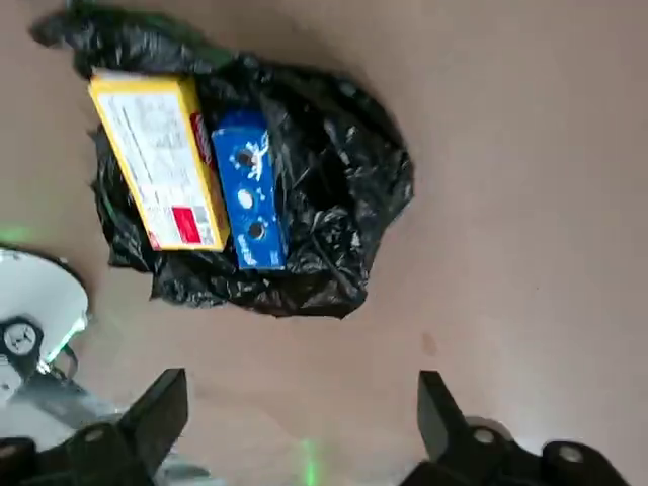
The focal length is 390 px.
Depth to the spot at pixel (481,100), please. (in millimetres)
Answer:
About 394 mm.
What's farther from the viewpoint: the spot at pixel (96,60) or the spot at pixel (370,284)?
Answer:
The spot at pixel (370,284).
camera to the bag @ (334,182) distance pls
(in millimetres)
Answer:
About 354 mm.
